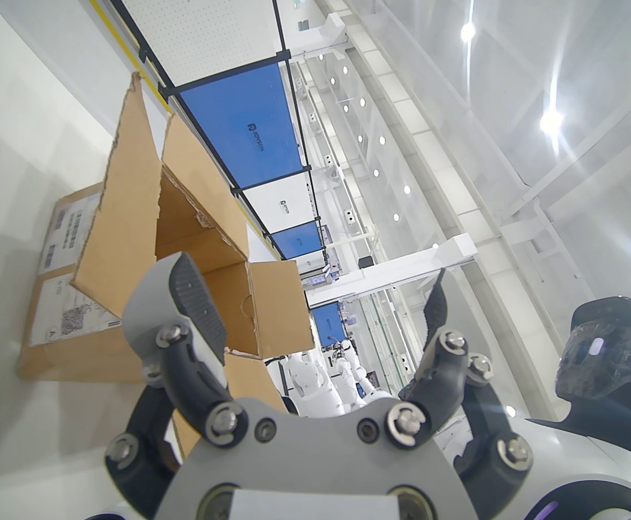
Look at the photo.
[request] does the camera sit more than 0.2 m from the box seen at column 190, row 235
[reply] Yes
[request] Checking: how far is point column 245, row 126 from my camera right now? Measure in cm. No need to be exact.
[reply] 257 cm
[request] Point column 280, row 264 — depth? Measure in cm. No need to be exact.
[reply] 62 cm
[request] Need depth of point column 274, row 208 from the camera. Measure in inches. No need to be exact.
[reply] 156 in
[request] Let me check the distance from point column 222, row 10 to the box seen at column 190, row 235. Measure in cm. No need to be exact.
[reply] 219 cm
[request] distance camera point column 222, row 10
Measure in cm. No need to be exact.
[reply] 167 cm
